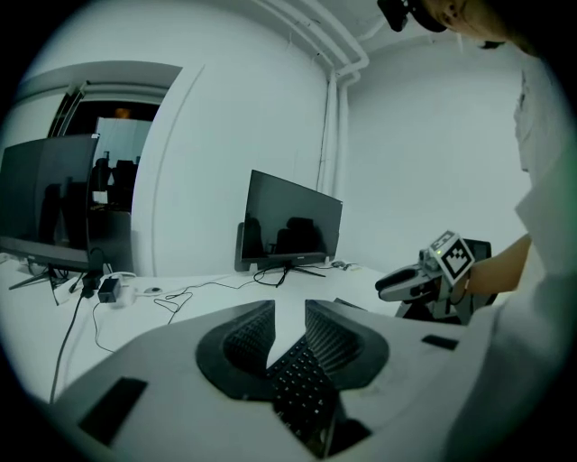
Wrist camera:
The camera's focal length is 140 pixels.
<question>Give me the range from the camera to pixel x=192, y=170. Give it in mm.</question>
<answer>519 mm</answer>
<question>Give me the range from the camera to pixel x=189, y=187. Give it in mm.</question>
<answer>525 mm</answer>
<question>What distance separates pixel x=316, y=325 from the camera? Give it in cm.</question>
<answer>8.9 cm</answer>
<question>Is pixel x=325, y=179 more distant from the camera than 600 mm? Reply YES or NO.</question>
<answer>YES</answer>
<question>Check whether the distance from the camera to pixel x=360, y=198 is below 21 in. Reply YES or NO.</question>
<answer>NO</answer>
